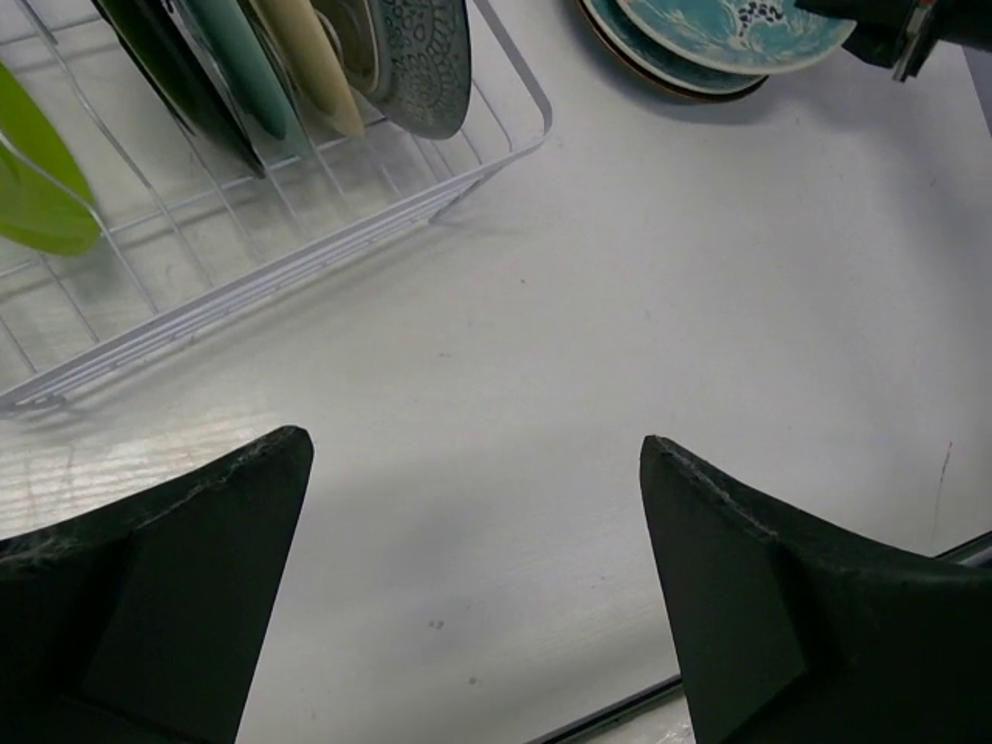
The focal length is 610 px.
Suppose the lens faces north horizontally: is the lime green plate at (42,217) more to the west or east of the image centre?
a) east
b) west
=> b
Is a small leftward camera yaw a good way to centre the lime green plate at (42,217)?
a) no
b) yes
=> b
